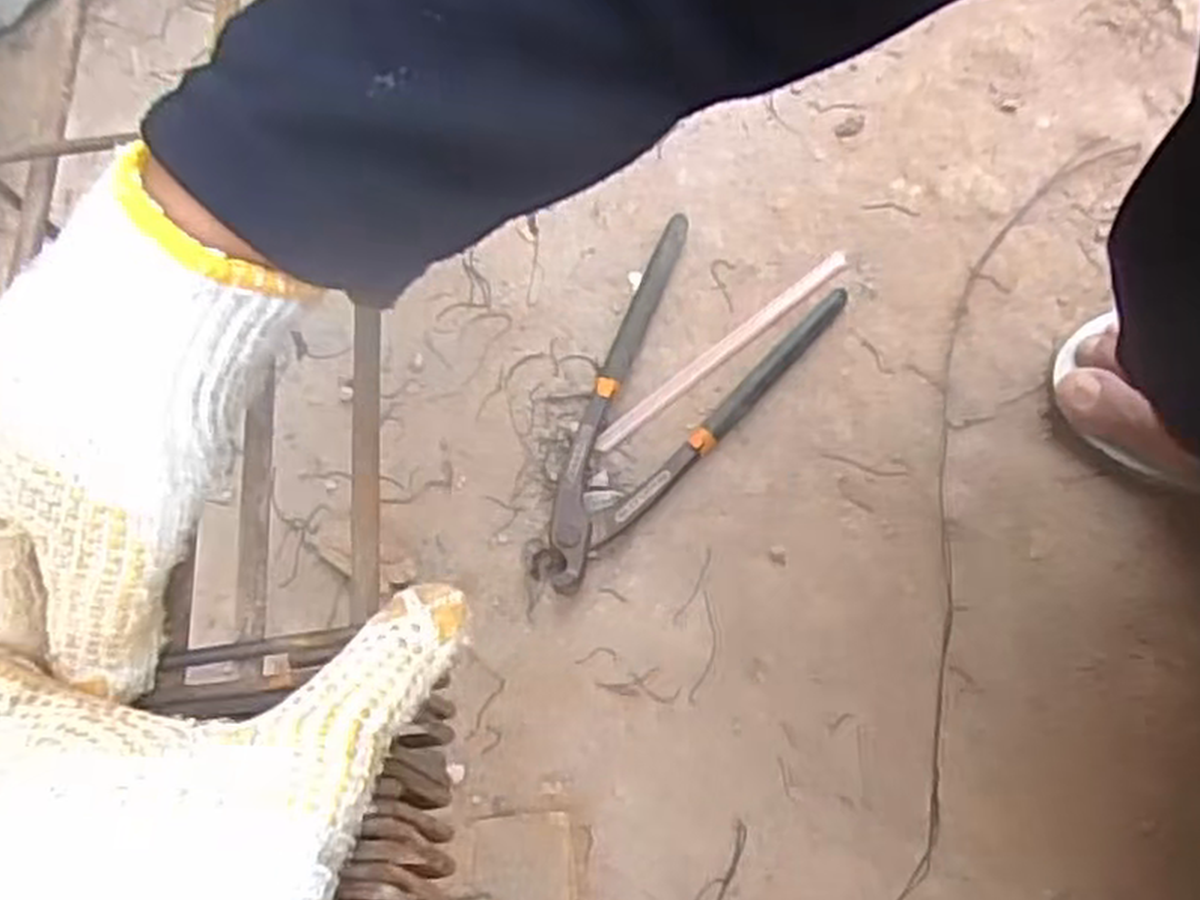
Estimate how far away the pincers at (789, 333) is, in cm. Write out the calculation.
Endpoints: (688, 228), (531, 575)
Physical span ≈ 20.4 cm
Apparent span = sqrt((688 - 531)^2 + (575 - 228)^2) = 381 px
Focal length ≈ 1000 px
Distance from the camera = focal length * physical span / apparent span = 1000 * 20.4 / 381 = 53.5 cm
